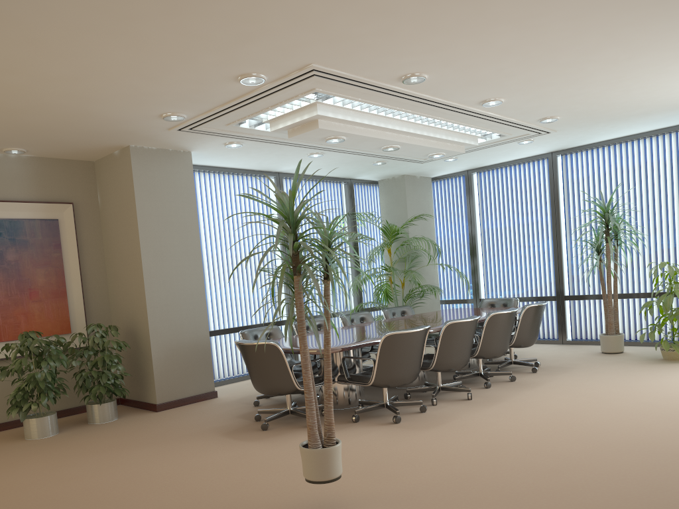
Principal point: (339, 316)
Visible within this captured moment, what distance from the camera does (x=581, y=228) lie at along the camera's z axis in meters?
9.11

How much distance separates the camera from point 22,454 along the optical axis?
537 cm

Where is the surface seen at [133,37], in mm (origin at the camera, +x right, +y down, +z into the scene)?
(-1338, -1815, 3799)

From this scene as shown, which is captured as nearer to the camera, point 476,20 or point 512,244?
point 476,20

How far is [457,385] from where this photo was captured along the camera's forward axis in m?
6.44

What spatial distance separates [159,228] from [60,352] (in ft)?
5.84

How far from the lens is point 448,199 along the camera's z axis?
35.2 feet

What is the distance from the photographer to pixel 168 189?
6881mm

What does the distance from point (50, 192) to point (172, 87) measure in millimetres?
2888

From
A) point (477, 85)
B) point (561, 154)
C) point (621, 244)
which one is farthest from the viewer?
point (561, 154)

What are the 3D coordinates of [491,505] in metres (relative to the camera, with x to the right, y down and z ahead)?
(0.88, 1.09, 3.37)

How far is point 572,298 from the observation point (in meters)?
9.20

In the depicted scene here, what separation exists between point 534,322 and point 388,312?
2.18 m

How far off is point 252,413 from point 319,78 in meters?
3.41

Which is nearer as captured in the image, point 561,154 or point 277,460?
point 277,460

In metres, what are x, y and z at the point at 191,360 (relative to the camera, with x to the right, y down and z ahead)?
(-1.79, 0.54, 7.08)

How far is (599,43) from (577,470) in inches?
130

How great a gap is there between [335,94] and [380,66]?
0.69 metres

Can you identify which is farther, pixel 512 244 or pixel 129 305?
pixel 512 244

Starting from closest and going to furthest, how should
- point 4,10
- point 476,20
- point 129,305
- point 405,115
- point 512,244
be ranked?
point 4,10 → point 476,20 → point 405,115 → point 129,305 → point 512,244

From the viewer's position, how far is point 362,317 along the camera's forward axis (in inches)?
325

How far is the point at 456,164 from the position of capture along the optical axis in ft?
31.4

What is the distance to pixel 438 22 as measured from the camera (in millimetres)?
3956
